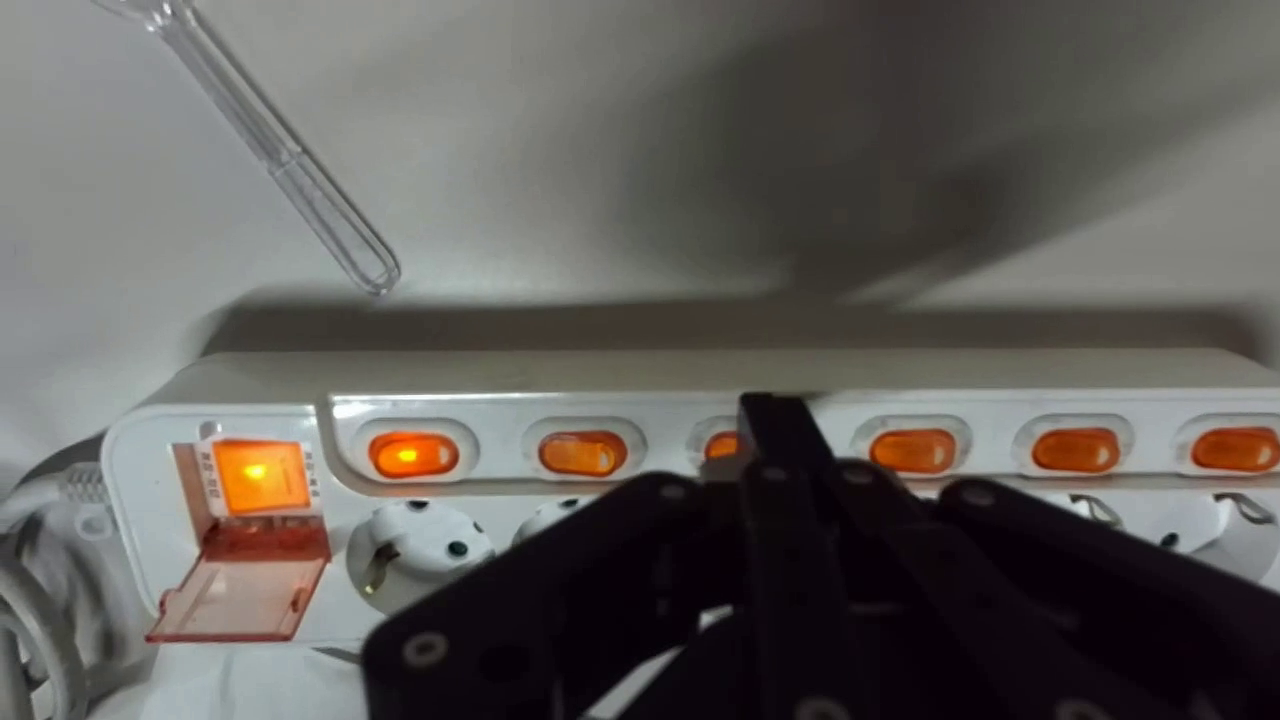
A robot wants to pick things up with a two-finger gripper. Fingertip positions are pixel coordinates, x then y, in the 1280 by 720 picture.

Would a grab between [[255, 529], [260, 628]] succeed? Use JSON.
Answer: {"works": true}

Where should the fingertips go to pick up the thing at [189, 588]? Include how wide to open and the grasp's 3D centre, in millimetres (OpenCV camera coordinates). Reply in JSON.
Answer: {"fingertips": [[187, 490], [312, 658]], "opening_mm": 54, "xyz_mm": [-97, 54, 183]}

